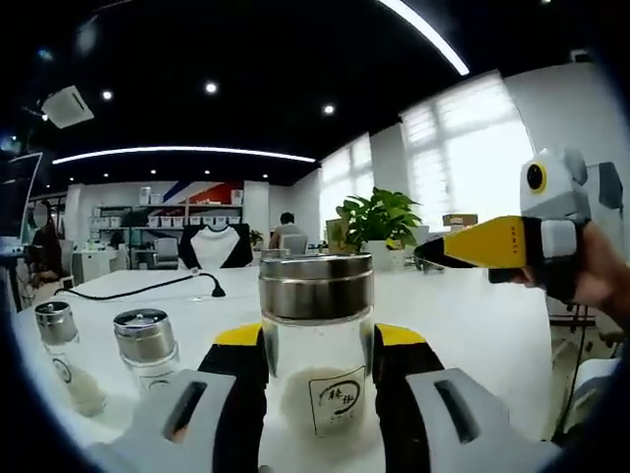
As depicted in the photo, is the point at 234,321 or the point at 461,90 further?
the point at 461,90

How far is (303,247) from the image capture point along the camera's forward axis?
2.681m

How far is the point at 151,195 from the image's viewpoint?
146.02 inches

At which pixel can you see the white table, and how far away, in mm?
(473,324), 232 mm

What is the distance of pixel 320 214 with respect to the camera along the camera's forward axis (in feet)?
14.729

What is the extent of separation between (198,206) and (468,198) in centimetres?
528.5

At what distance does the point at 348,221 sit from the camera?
39.90 inches

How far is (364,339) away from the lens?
3.29 inches

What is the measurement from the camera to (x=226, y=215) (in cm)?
471.6

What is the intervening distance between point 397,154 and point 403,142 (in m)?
0.197

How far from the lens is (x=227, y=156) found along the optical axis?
13.933ft

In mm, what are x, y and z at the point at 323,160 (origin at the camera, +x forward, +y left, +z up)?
(4366, -40, 1650)

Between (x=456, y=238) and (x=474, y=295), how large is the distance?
43.3 centimetres

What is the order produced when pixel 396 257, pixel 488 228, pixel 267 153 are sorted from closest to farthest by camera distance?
pixel 488 228
pixel 396 257
pixel 267 153

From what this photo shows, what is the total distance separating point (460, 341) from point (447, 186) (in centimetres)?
234.4

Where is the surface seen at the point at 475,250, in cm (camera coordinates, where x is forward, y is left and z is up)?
(7.5, -7.0, -0.7)

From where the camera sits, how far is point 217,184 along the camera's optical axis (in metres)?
4.829

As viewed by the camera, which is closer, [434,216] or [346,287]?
[346,287]
